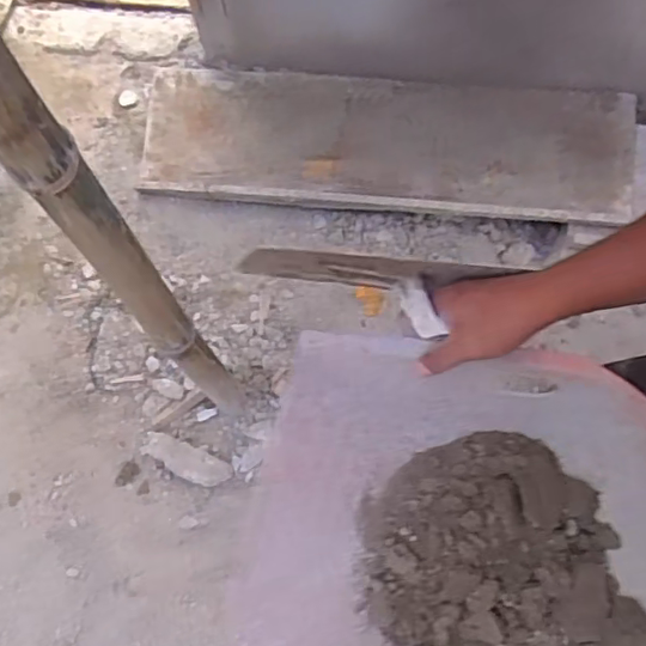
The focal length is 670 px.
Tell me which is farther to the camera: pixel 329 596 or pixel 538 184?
pixel 538 184

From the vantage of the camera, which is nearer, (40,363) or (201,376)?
(201,376)

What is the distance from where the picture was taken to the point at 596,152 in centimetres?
148.3

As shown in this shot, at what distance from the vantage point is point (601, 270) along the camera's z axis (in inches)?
20.39

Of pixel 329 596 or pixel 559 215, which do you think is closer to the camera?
pixel 329 596

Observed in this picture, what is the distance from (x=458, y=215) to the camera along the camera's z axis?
1.48 m

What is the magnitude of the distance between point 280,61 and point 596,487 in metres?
1.19

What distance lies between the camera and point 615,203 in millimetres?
1422

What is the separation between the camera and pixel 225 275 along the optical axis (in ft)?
5.10

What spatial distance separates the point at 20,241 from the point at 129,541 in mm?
760

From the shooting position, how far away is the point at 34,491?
4.581 feet

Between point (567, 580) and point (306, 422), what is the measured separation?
0.958 ft

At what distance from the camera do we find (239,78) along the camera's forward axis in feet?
5.15

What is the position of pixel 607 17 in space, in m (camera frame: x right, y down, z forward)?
(0.563, -0.603, 1.352)

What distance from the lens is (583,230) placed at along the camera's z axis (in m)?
1.41

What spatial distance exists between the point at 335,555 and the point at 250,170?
42.03 inches

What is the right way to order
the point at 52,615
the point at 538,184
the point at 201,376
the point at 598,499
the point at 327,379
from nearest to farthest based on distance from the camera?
the point at 327,379 → the point at 598,499 → the point at 201,376 → the point at 52,615 → the point at 538,184

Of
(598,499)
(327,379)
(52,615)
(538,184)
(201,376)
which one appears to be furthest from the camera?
(538,184)

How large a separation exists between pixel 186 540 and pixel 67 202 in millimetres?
876

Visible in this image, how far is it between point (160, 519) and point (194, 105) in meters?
0.92

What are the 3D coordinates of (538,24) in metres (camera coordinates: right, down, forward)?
(0.437, -0.602, 1.383)

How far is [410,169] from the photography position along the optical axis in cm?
152.9

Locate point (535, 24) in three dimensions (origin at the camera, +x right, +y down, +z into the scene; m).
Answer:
(0.430, -0.602, 1.384)
